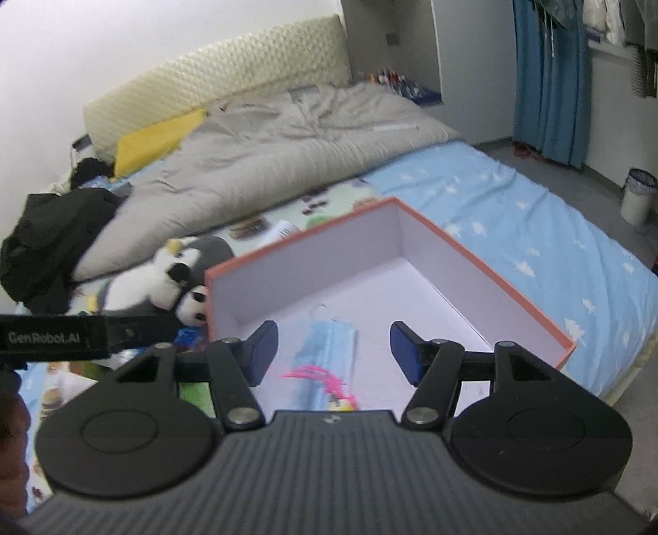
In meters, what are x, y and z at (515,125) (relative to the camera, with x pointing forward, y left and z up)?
(1.927, -1.418, 1.006)

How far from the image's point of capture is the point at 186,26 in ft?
4.468

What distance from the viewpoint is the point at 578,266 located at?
0.411 metres

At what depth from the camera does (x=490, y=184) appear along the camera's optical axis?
2.159ft

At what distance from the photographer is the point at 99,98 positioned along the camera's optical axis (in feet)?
4.451

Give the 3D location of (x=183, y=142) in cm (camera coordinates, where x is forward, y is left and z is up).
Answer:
(113.0, 64.7, 47.6)

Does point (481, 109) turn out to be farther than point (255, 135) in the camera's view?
Yes

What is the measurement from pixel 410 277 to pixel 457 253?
5.30 inches

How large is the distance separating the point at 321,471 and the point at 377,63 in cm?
226.5

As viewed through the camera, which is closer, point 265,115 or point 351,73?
point 265,115

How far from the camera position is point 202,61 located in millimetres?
1491

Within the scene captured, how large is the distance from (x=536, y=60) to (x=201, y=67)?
2.252m

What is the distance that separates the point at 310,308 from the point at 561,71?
84.66 inches

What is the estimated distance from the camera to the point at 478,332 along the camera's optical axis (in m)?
0.367

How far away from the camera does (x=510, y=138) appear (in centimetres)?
202.5

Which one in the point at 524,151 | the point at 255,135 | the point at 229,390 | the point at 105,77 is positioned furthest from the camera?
the point at 524,151

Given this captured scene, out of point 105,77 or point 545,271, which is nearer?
point 545,271

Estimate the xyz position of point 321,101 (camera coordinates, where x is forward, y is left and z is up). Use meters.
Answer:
(1.220, 0.056, 0.670)

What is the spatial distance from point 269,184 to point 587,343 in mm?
713

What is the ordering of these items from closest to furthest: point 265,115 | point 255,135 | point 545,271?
point 545,271, point 255,135, point 265,115

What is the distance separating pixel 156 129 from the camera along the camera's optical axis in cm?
154.2

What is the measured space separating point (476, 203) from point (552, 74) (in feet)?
5.710

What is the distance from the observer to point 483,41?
146.9 centimetres
